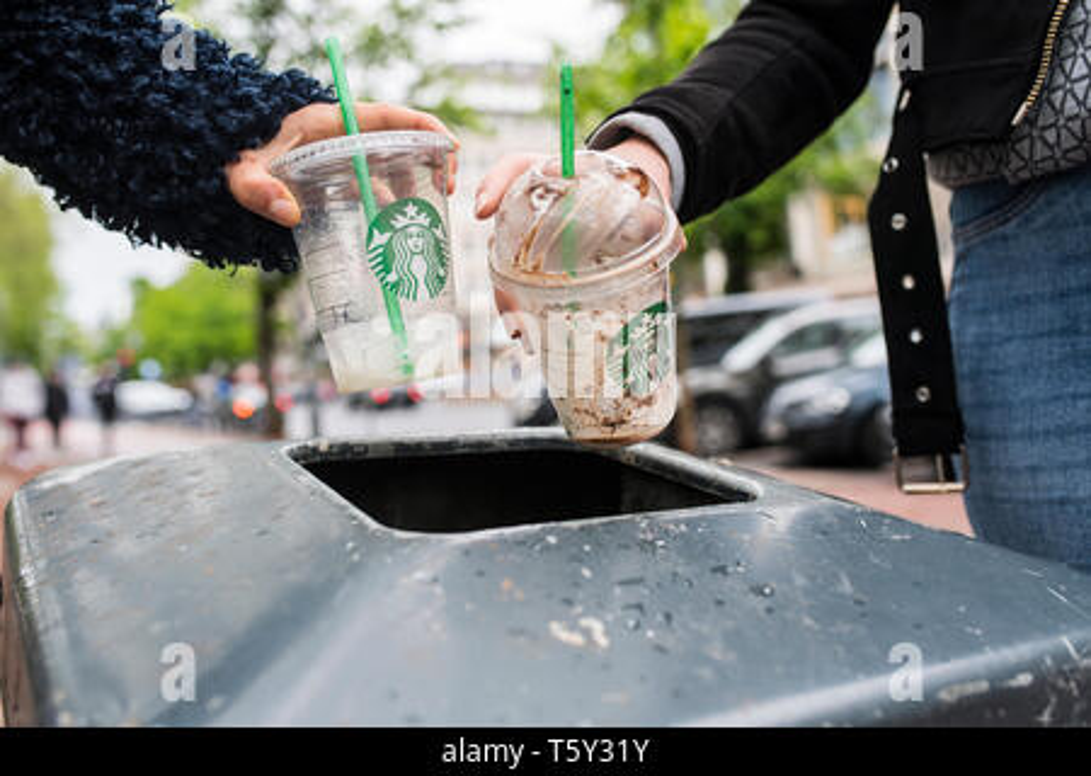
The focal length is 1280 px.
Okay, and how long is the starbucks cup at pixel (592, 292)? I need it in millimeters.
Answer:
152 millimeters
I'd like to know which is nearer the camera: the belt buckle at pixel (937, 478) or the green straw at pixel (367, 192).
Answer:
the green straw
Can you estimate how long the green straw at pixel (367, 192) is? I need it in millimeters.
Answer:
190 millimeters
